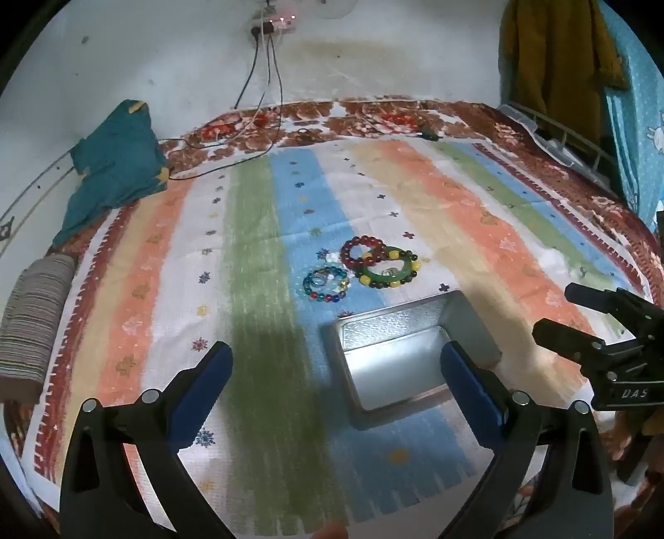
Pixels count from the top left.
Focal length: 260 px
Question: For this image, determine the depth of the surface at column 193, row 328. I need it in inches.
Answer: 11

Question: From where the camera stands, is the surface at column 516, row 128 or the surface at column 276, row 488 closer?
Answer: surface at column 276, row 488

Question: From where the camera stands, is the surface at column 246, row 205 or the surface at column 362, row 92 closer?
Answer: surface at column 246, row 205

